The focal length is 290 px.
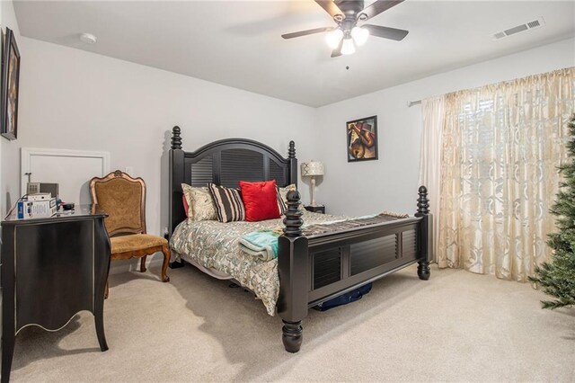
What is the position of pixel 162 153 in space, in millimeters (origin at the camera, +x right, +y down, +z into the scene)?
(-1611, -491, 3701)

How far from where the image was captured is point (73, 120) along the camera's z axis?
10.2 ft

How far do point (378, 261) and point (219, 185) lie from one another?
2.35 meters

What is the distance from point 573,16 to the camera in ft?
8.21

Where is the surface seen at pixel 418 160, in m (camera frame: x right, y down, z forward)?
(1.83, -0.43, 4.02)

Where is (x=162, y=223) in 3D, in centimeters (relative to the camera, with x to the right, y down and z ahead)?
(-162, 41, 371)

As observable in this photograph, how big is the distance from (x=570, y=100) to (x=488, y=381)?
2839 mm

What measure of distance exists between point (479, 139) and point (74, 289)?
4108 mm

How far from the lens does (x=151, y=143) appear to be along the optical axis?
11.8 ft

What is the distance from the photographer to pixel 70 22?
259 cm

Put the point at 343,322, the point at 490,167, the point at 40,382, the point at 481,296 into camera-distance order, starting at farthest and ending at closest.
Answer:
the point at 490,167, the point at 481,296, the point at 343,322, the point at 40,382

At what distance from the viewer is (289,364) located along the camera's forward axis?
1.71m

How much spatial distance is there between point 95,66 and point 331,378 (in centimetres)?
378

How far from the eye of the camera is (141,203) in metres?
3.36

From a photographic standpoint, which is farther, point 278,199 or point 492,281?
point 278,199

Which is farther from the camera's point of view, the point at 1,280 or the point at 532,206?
the point at 532,206

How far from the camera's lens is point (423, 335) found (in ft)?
6.64

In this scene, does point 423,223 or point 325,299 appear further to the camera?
point 423,223

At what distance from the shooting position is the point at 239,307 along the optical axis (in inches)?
97.9

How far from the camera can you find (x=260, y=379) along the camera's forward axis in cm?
158

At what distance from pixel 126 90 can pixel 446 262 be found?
442cm

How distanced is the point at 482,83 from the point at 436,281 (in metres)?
2.40

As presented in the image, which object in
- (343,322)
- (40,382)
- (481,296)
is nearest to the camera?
(40,382)
